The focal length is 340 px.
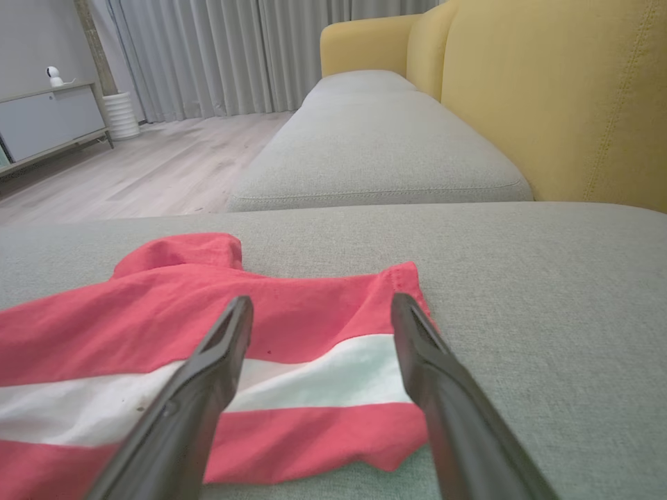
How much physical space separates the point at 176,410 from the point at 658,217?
51.8cm

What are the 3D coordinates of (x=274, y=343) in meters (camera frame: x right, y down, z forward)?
(-0.034, 0.054, 0.192)

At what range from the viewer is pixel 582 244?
0.321 m

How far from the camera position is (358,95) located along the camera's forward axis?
4.464 ft

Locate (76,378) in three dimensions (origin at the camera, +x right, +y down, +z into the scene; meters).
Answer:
(-0.132, 0.066, 0.162)

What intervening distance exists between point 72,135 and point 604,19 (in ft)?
9.552

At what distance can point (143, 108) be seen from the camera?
3.650 meters

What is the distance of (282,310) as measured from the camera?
0.199 meters

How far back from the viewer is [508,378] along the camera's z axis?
19.5 cm

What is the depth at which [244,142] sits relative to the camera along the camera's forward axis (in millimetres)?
2509

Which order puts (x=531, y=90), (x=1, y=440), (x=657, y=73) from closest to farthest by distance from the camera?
(x=1, y=440) → (x=657, y=73) → (x=531, y=90)

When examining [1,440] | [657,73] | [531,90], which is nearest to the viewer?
[1,440]

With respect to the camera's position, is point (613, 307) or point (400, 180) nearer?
point (613, 307)

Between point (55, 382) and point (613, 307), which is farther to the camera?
point (613, 307)

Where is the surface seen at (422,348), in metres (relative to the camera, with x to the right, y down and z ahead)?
(0.021, 0.024, 0.082)

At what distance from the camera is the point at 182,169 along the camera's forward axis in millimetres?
2024

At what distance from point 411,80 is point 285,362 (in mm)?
2272

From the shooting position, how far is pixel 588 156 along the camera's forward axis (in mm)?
516

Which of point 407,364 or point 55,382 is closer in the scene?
point 407,364

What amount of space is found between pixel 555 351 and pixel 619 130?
427 millimetres

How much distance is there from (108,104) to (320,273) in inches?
132.52

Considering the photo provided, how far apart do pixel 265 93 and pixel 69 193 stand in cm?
224.9

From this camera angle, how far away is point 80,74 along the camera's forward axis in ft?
9.173
